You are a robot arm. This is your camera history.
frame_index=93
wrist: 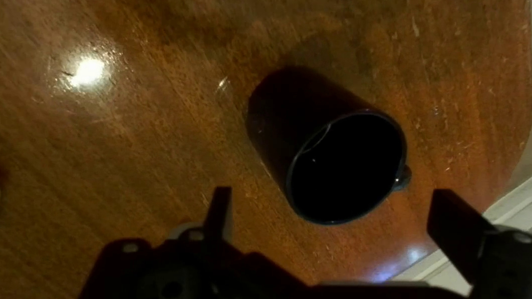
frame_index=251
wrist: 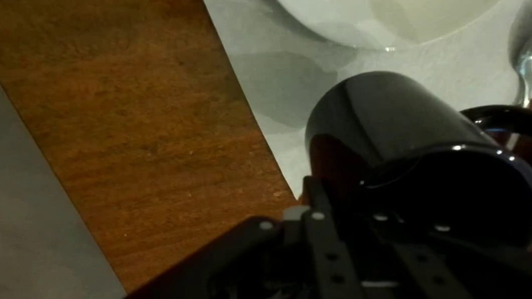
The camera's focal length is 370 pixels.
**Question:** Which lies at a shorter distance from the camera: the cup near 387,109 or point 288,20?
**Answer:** The cup near 387,109 is in front.

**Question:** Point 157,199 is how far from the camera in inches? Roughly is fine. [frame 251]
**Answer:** 13 inches from the camera.

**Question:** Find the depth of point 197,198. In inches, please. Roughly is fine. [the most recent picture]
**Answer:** 13 inches.

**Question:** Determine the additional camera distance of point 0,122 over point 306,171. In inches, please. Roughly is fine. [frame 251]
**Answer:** My estimate is 27 inches.

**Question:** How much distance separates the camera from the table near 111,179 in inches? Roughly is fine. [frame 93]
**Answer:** Maybe 11 inches.

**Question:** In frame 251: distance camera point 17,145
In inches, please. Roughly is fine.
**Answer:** Looks like 41 inches.

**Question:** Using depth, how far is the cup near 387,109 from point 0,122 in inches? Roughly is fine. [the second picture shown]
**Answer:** Looks like 45 inches.

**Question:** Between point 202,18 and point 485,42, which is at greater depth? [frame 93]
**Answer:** Point 485,42, by depth.

